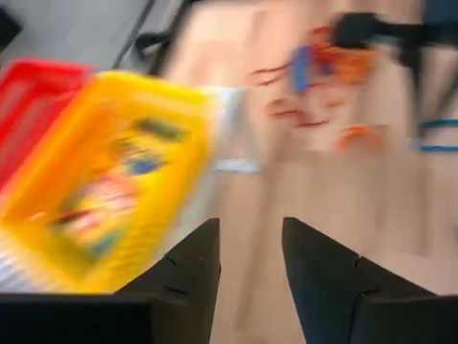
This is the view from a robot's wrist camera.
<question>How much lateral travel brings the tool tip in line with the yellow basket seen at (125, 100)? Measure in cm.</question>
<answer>Left 8.9 cm.</answer>
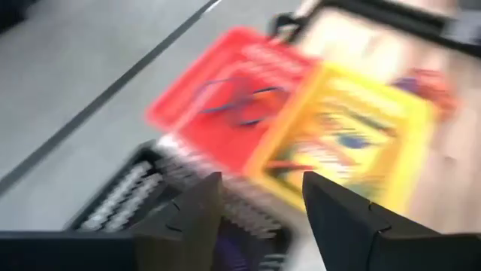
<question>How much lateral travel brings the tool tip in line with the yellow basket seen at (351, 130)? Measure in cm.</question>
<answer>Right 9.6 cm.</answer>
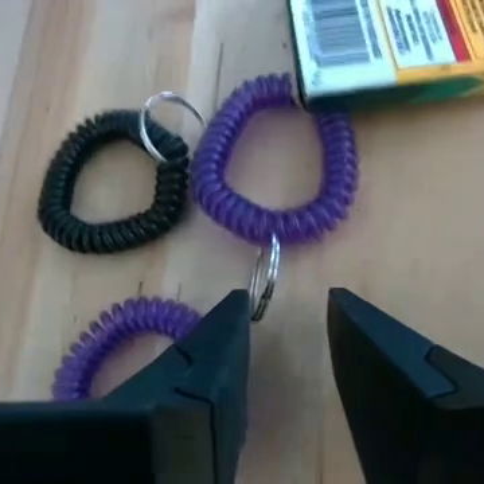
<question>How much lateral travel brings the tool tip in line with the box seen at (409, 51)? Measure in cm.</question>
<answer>Right 2.9 cm.</answer>
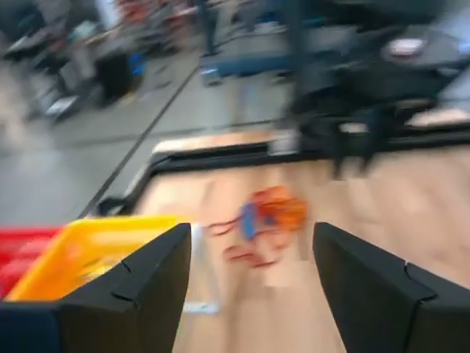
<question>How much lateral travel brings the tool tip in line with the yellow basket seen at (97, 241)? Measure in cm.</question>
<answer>Left 13.2 cm.</answer>
